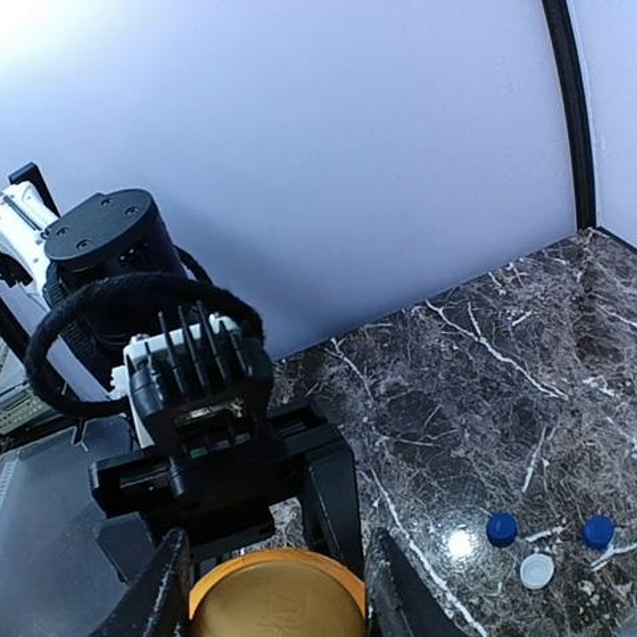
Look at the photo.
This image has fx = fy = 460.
After spinning the image half a turn, is the small round blue plastic cap near <502, 530> on the left-hand side? -> yes
In the picture, is moving to the white cap near <536, 569> from the centre a move away from or towards the right edge? -> towards
Which direction of camera yaw, left or right, would take the white cap near <536, 569> farther from the middle of the image? -> left
Coming at the small round blue plastic cap near <502, 530> from the side nearest the gripper: is that from the right or left in the image? -> left
